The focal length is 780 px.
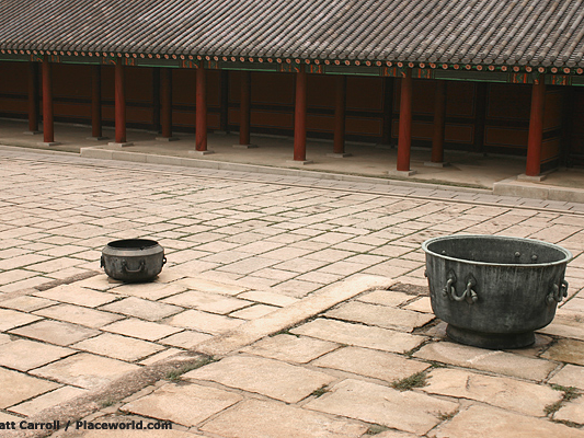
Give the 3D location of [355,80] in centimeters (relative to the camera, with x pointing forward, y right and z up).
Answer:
(1798, 147, 321)

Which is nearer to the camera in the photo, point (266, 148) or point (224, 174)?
point (224, 174)

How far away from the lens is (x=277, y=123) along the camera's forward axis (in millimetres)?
19075

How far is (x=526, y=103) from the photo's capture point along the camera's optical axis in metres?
15.9

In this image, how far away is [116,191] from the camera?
1246cm

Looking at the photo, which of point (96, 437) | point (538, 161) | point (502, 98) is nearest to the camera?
point (96, 437)

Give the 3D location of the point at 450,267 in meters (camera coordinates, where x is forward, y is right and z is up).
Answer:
(5.25, 1.07, -0.33)

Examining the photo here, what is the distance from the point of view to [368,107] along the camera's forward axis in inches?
702

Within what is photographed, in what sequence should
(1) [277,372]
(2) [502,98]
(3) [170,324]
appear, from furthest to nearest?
(2) [502,98] > (3) [170,324] > (1) [277,372]

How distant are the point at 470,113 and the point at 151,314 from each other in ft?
39.5

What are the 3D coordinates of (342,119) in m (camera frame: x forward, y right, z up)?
(15.95, 1.03, 2.04)

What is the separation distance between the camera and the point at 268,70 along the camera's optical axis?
15206mm

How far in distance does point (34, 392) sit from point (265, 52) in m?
10.9

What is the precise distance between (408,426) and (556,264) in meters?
1.72

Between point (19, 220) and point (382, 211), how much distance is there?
4.96 m

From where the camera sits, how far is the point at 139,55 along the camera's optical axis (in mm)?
16033

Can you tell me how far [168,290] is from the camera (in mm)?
6715

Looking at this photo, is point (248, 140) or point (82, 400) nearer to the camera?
point (82, 400)

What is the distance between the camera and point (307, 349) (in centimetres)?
526

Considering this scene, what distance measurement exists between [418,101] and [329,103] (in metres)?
2.22

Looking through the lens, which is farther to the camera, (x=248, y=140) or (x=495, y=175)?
(x=248, y=140)

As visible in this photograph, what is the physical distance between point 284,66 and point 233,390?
11.2m

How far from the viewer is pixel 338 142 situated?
53.0ft
